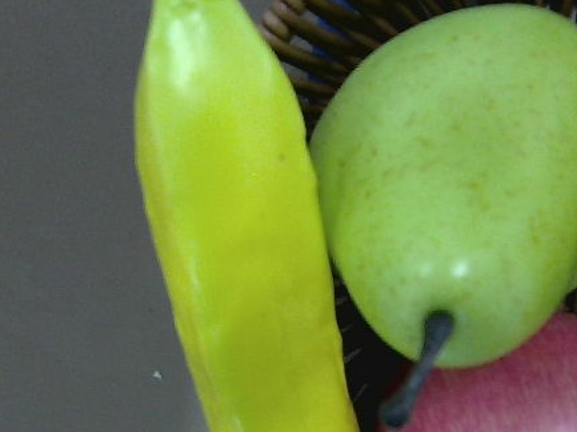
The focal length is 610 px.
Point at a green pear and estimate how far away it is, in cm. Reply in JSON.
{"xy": [472, 151], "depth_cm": 10.9}
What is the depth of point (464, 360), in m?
0.110
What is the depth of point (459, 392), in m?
0.140
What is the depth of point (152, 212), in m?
0.116
